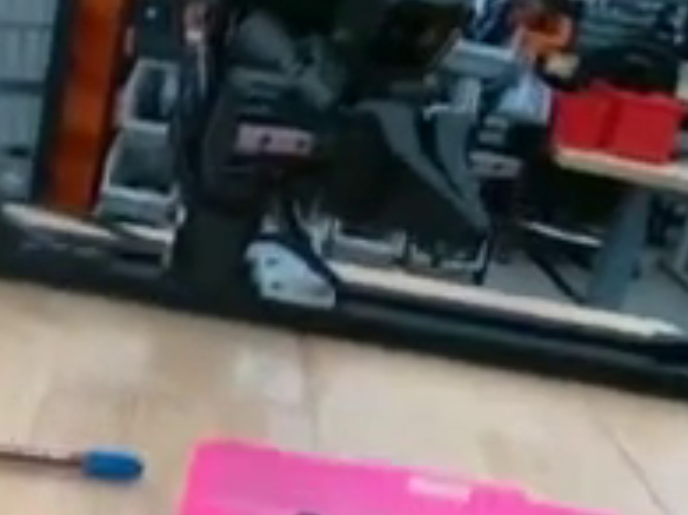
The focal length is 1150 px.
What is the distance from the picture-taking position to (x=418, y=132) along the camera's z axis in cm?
53.9

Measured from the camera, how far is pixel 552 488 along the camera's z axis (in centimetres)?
58.8

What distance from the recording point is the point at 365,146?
1.765 feet

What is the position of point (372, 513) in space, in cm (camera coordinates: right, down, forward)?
(1.1, 10.8, 48.3)

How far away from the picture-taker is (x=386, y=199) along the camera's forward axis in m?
0.535

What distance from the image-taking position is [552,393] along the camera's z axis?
2.349ft

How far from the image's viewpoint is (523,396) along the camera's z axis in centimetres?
69.9

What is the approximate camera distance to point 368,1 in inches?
21.41

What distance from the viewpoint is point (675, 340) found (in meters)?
0.819

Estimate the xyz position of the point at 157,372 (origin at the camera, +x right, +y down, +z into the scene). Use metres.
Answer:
(-0.102, 0.062, 0.608)

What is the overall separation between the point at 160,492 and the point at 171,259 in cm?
25.0

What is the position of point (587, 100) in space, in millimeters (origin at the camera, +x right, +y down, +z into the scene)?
(448, -291, 2296)

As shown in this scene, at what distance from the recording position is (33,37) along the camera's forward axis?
2.428 meters

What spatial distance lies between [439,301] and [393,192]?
0.269 metres
